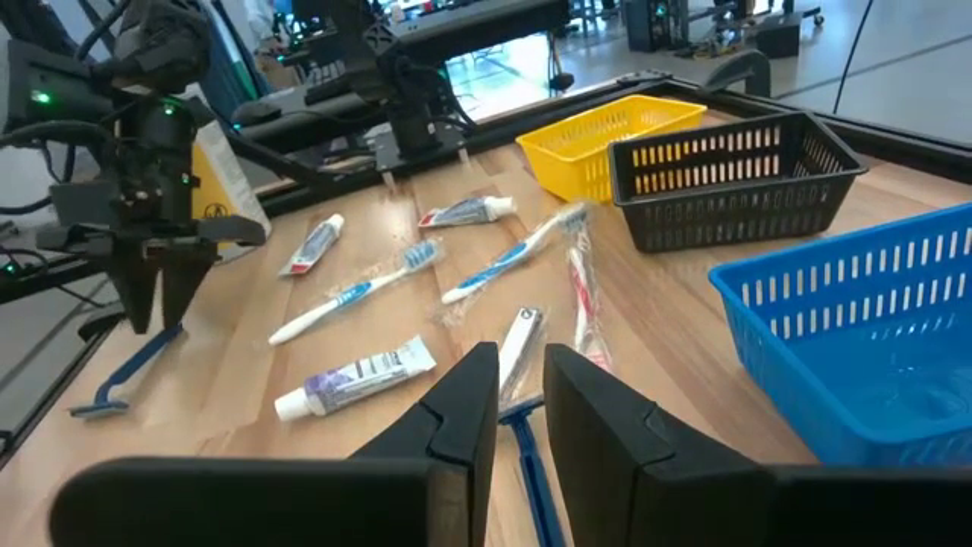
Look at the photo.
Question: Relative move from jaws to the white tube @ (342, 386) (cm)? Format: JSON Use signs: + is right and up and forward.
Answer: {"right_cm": -9.7, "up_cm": -11.5, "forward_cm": 16.5}

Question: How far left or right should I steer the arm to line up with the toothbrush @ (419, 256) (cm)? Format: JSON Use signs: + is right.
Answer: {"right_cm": -6.6}

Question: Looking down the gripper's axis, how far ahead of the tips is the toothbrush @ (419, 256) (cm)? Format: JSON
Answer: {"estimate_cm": 31.8}

